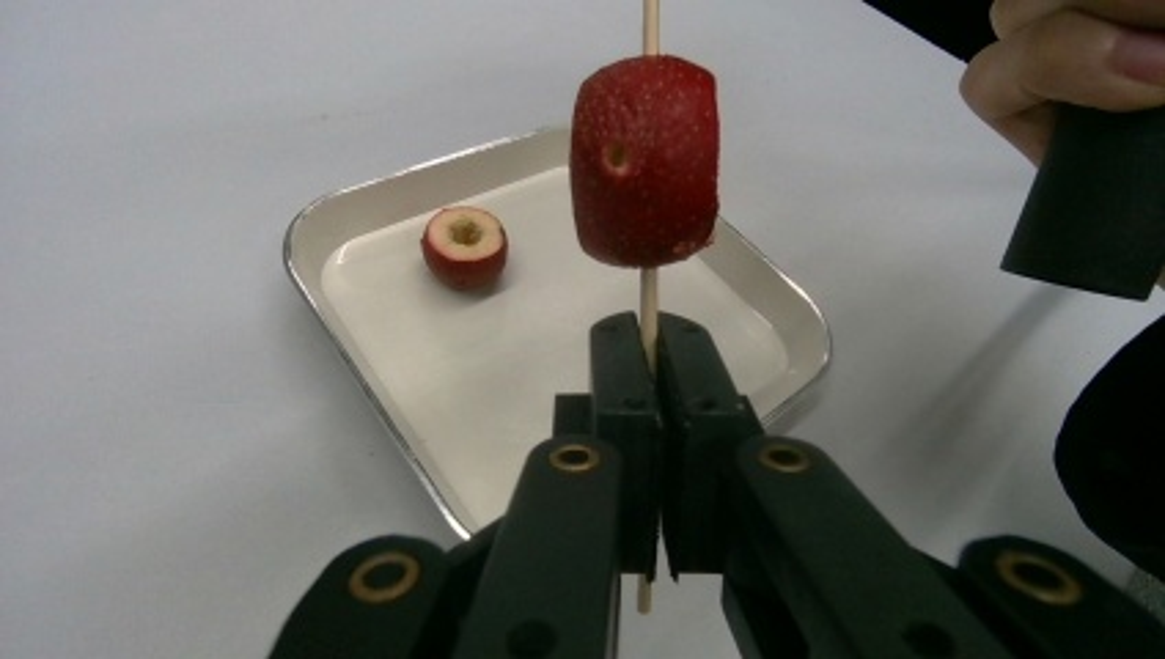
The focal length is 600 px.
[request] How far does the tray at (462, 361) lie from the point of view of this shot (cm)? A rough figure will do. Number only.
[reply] 20
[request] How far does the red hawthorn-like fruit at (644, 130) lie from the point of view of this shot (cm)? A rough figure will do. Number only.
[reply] 8
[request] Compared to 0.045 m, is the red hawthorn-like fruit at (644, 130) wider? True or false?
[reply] False
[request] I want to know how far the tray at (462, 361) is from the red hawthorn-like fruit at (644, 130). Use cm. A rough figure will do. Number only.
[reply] 13
